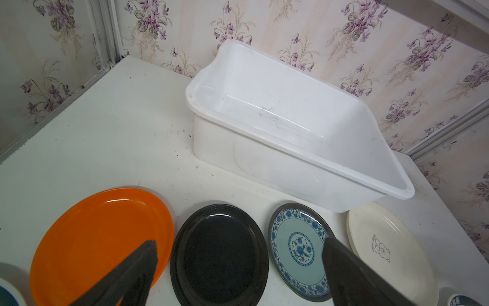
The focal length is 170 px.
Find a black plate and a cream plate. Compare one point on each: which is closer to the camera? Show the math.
Black plate: at (219, 254), depth ≈ 26.6 cm
Cream plate: at (384, 243), depth ≈ 39.5 cm
Comparison: 26.6 < 39.5
Closer: black plate
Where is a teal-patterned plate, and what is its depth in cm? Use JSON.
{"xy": [299, 231], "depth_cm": 34.0}
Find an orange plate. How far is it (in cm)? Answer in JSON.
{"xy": [97, 233], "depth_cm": 22.8}
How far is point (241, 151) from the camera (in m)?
0.298
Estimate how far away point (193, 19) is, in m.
0.476
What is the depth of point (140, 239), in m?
0.243
